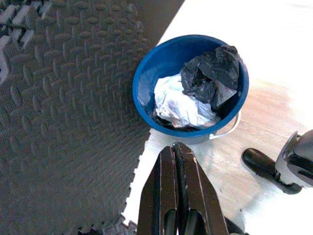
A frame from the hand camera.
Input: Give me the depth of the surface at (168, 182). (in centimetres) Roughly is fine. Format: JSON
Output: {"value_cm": 8}
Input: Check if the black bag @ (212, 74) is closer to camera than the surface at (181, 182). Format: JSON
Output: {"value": false}
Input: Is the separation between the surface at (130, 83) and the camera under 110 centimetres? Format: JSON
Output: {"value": true}
